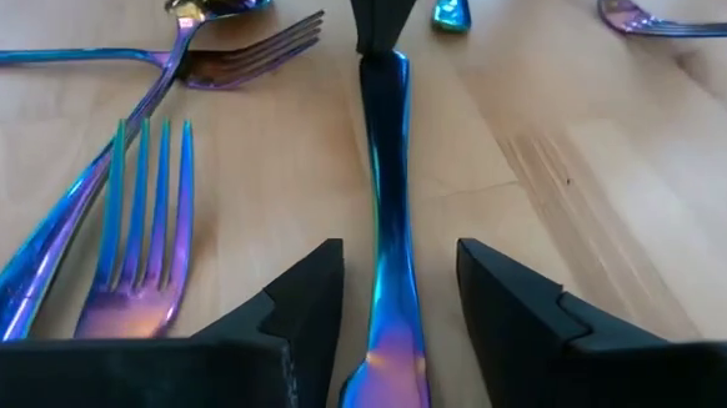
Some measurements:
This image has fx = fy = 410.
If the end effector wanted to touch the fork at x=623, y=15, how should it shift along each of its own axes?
right by 108 mm, up by 67 mm and forward by 108 mm
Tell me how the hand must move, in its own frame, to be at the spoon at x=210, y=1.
left by 82 mm, up by 72 mm and forward by 100 mm
